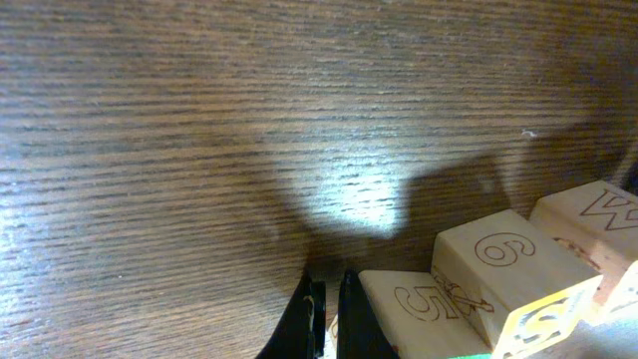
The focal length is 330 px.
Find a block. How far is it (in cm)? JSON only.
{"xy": [519, 285], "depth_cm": 8.4}
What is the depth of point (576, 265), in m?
0.087
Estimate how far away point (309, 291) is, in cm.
8.2
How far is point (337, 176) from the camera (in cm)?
8.1
